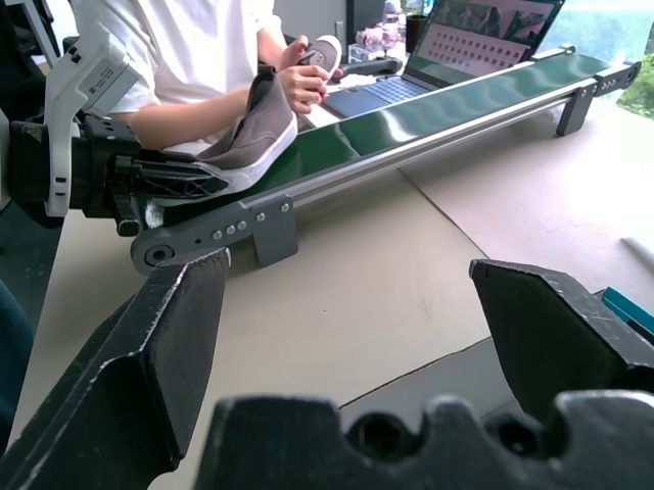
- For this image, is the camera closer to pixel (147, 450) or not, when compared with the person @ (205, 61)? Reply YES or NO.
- YES
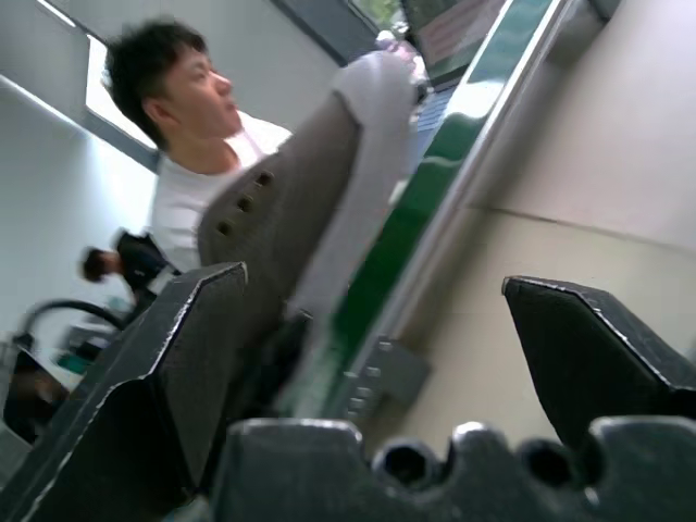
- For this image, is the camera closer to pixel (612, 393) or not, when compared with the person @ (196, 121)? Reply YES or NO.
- YES
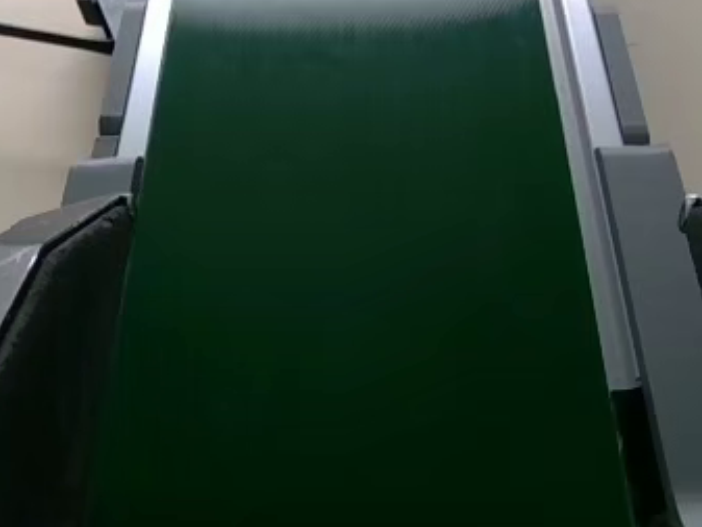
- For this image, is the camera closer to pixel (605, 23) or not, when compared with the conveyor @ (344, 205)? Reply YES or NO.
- NO
